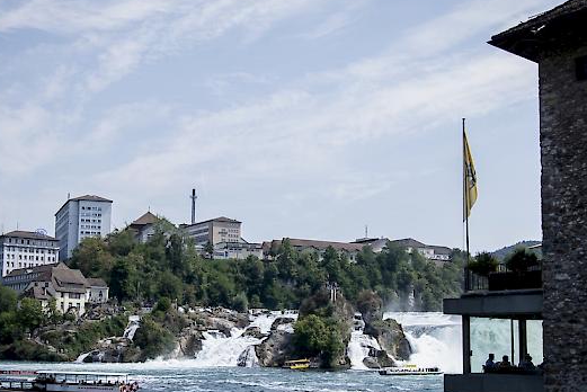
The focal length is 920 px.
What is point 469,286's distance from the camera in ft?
75.9

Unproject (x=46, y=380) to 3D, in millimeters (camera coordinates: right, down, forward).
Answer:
(-18097, 13510, 66766)

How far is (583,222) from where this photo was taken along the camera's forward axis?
19505mm

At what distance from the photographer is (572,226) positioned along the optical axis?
19688mm

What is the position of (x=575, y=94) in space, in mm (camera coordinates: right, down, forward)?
(6123, -2216, 20077)

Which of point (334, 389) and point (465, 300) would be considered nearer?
point (465, 300)

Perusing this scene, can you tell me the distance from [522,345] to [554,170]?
573cm

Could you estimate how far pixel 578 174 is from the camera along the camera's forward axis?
777 inches

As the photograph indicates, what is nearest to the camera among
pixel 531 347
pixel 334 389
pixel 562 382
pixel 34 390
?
pixel 562 382

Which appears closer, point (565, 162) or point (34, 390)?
point (565, 162)

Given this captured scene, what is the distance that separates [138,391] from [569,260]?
57680mm

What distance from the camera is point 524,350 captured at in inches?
932

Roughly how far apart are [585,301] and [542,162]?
10.8 feet

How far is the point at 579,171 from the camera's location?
19.7 metres

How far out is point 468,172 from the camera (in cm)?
2447

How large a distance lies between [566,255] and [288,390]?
59927 millimetres

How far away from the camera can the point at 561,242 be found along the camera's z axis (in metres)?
19.9

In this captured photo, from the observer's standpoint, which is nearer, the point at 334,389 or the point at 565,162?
the point at 565,162

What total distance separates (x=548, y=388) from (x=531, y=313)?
2.13 metres

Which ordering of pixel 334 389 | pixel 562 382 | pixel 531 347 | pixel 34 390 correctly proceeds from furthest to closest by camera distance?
pixel 334 389
pixel 34 390
pixel 531 347
pixel 562 382

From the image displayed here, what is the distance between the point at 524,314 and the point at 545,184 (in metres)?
3.53

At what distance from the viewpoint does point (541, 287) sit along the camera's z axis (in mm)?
21037

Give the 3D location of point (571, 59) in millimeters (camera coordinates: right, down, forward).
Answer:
(6092, -2996, 20229)
